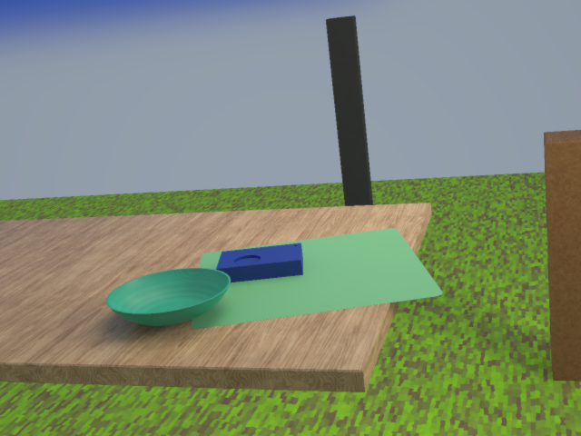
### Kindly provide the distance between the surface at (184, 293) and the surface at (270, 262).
Roughly 5.8 in

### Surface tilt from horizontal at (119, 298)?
Roughly 52 deg

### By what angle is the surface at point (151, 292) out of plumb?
Roughly 50 deg

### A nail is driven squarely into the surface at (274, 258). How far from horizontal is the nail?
Roughly 89 deg

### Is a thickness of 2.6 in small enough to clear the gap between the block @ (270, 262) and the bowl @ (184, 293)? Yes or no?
No

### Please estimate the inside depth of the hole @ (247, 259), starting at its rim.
Roughly 0.2 in

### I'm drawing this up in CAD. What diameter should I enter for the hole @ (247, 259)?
Roughly 1.8 in

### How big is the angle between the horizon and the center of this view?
Roughly 15 deg

